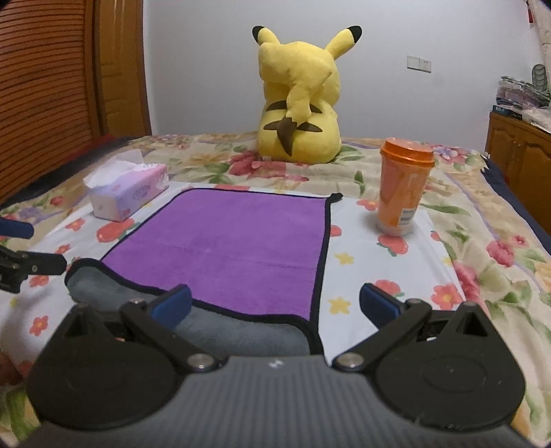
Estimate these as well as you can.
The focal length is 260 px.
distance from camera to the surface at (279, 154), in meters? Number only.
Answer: 0.653
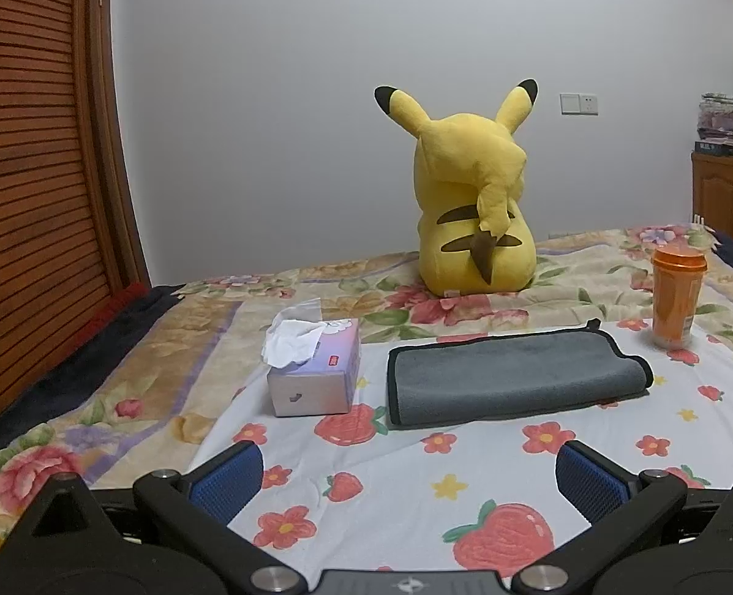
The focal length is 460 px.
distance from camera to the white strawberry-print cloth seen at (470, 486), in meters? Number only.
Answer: 0.356
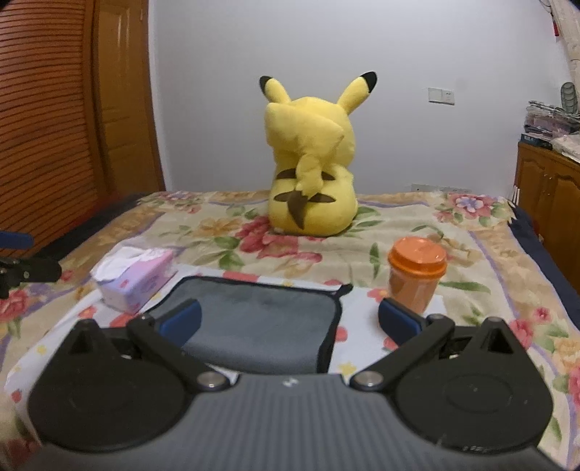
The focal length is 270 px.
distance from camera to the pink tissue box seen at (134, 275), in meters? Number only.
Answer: 0.423
